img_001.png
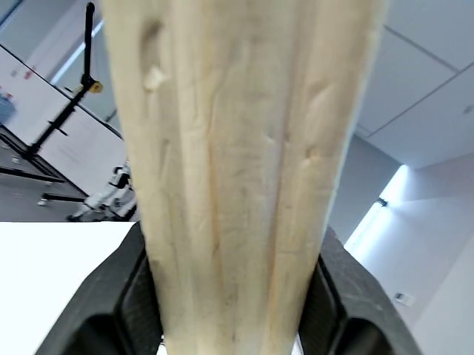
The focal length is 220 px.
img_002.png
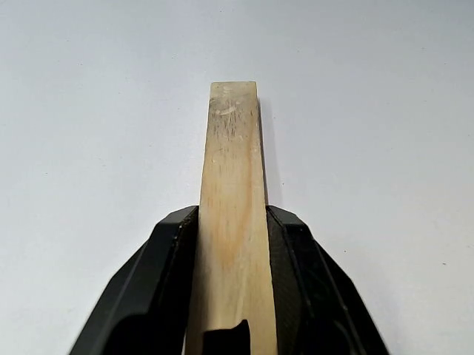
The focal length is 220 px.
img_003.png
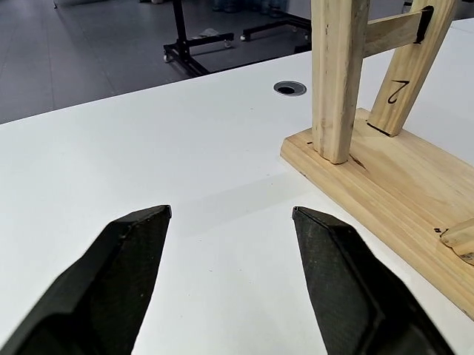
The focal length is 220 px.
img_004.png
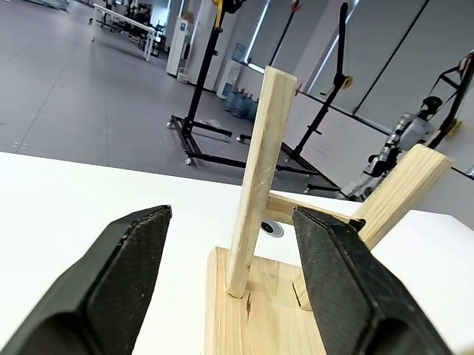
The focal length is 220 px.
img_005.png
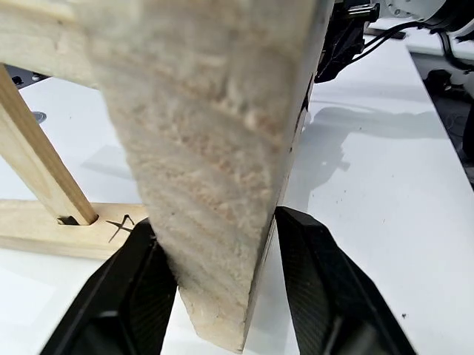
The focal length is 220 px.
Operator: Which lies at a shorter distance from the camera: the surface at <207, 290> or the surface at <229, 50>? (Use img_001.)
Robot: the surface at <229, 50>
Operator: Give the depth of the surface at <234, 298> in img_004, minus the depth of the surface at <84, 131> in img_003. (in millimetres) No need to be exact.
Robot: -108mm
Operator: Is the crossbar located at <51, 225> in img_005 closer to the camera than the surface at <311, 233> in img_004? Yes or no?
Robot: no
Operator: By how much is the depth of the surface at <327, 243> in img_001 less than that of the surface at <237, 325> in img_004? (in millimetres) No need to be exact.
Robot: 131mm
